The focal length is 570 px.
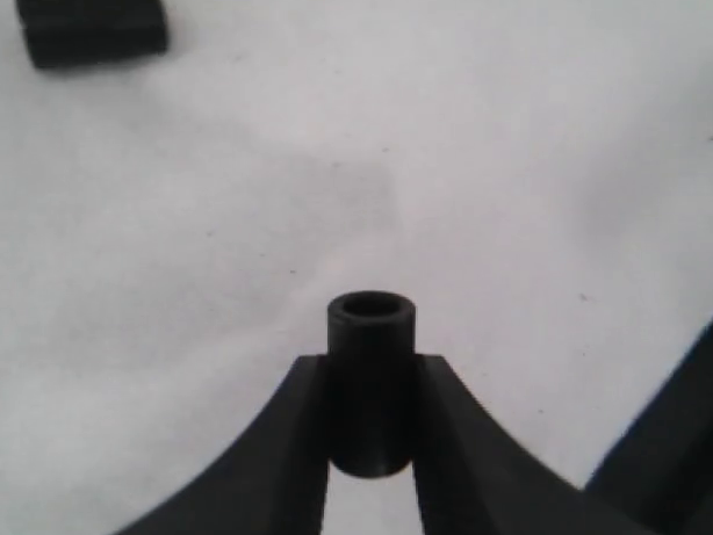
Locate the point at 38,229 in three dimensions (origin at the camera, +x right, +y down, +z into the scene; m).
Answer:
(-0.076, -0.009, 0.139)

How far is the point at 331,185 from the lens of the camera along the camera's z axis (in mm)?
165

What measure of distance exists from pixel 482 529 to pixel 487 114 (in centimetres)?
14.4

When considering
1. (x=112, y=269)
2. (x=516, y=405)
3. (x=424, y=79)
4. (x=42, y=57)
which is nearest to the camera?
(x=42, y=57)

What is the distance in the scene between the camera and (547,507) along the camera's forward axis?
2.64 inches

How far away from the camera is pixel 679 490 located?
23.9 centimetres

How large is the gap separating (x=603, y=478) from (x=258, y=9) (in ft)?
0.673

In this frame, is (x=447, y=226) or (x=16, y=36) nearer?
(x=16, y=36)

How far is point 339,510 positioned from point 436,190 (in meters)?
0.104

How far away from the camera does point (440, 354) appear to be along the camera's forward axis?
18.9cm

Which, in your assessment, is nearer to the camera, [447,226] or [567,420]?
[447,226]

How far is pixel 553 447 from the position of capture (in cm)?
21.3

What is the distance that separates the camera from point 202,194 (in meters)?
0.152

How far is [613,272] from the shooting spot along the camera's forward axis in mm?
213

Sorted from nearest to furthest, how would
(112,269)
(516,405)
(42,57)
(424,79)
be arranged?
(42,57)
(112,269)
(424,79)
(516,405)

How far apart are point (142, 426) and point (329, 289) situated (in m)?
0.062

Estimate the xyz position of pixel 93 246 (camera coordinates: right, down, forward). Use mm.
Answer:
(-65, -5, 144)

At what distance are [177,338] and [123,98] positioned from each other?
0.207ft

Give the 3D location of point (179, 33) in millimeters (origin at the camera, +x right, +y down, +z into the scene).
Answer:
(-44, -58, 142)

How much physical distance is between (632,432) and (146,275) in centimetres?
19.0

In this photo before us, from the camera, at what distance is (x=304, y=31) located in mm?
154

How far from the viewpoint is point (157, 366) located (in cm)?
15.5
